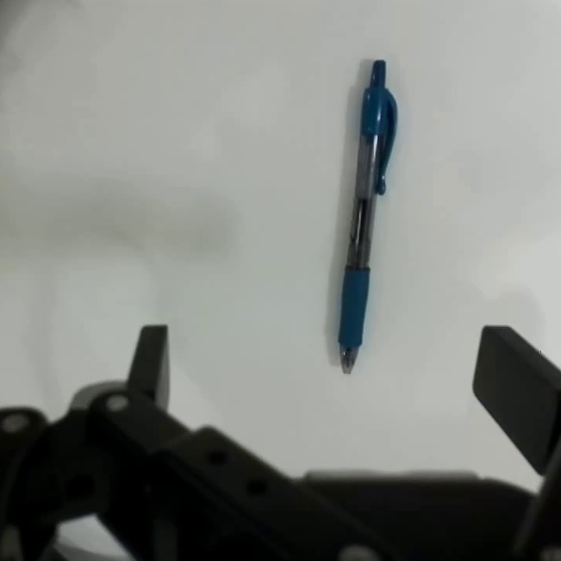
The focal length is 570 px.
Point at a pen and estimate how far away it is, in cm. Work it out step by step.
Position in the image: (376, 139)
Endpoints: (351, 369), (384, 62)
Size in the image = √((384 − 351)² + (369 − 62)²) = 309 px
True size ≈ 13.9 cm
Distance = focal length × true size ÷ size in the image = 570 × 13.9 ÷ 309 = 25.6 cm
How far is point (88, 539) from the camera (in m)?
0.350
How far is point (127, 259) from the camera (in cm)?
28.3
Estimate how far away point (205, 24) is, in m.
0.243
